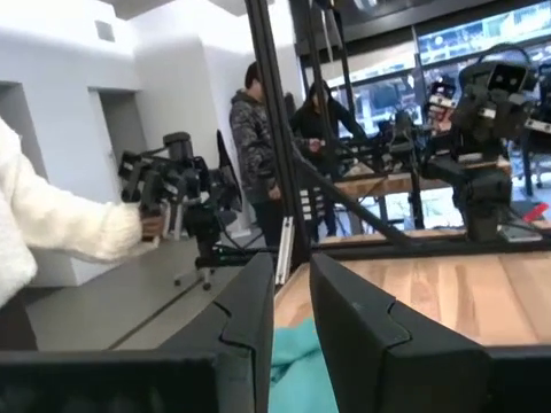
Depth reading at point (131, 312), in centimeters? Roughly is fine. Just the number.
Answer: 309
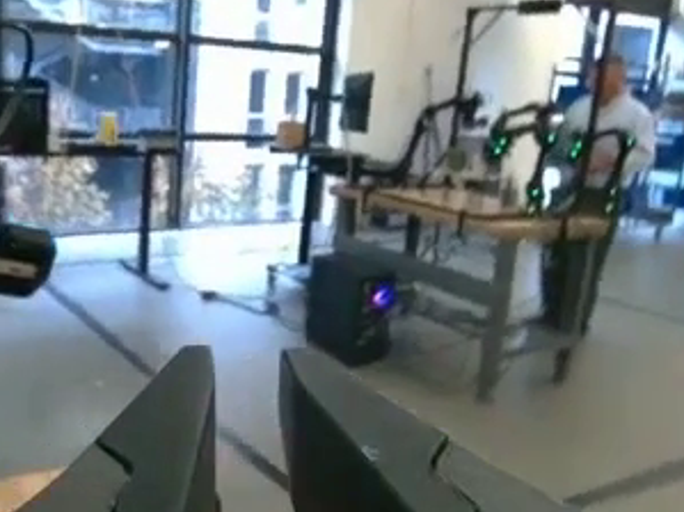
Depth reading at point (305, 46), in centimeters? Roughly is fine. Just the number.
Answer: 567
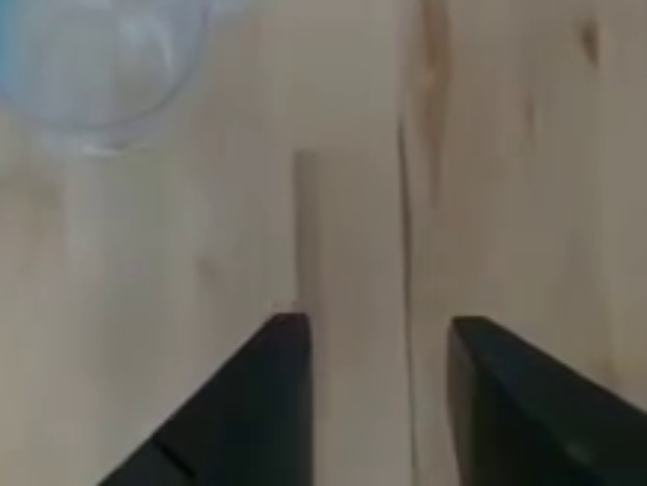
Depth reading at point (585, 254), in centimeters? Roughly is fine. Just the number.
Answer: 41
